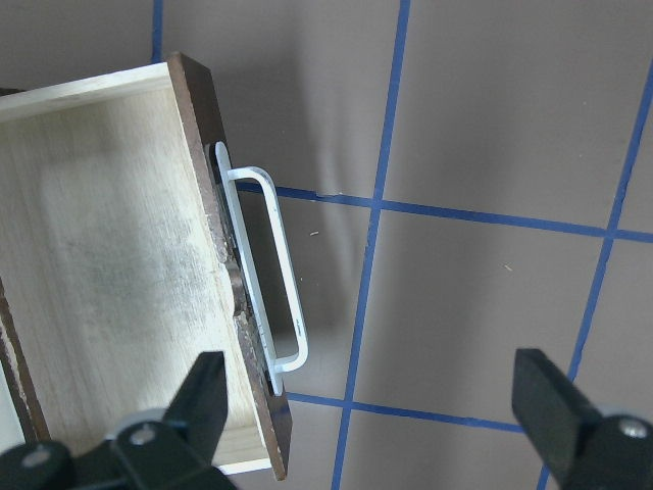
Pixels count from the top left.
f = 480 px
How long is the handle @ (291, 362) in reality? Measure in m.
0.162 metres
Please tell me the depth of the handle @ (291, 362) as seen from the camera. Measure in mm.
378 millimetres
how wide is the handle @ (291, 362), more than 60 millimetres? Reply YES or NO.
NO
